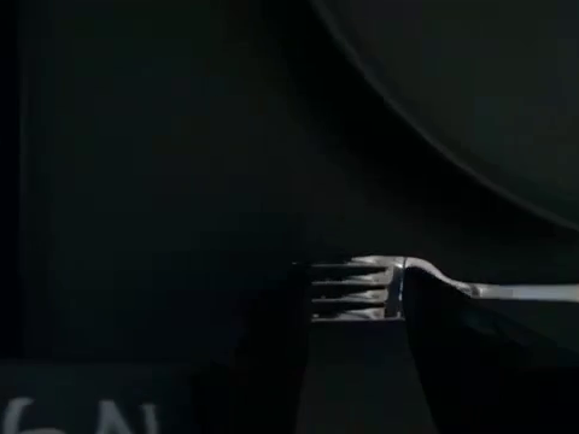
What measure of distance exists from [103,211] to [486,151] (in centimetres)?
12.9

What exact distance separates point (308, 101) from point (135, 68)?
0.06 m

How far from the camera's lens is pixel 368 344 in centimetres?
13.2

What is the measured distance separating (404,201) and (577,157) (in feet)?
0.22

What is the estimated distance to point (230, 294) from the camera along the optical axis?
0.425 feet

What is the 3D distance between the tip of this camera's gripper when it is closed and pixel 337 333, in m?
0.03

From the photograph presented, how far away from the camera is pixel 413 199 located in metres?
0.14

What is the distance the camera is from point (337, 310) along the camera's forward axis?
0.429ft

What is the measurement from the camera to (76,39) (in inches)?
5.11

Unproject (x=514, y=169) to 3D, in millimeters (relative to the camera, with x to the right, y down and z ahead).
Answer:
(80, -17, 131)

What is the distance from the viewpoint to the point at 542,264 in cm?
13.6

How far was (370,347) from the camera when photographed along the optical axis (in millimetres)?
132

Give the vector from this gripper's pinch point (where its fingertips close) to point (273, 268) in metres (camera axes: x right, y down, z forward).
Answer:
(-0.026, -0.003, 0.023)

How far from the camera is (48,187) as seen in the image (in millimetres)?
127

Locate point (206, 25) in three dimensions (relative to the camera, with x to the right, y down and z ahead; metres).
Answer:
(-0.027, -0.063, 0.132)

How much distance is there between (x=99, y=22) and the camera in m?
0.13

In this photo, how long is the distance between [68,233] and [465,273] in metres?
0.13

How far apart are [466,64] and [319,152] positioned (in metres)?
0.06

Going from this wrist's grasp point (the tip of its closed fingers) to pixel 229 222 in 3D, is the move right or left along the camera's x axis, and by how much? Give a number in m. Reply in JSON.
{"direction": "left", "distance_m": 0.040}

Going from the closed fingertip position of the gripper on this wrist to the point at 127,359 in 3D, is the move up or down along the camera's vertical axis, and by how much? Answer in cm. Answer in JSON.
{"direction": "down", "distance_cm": 2.5}

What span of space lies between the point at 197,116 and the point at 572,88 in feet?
0.44

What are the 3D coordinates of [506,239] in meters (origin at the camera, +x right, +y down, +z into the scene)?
(0.080, 0.008, 0.136)
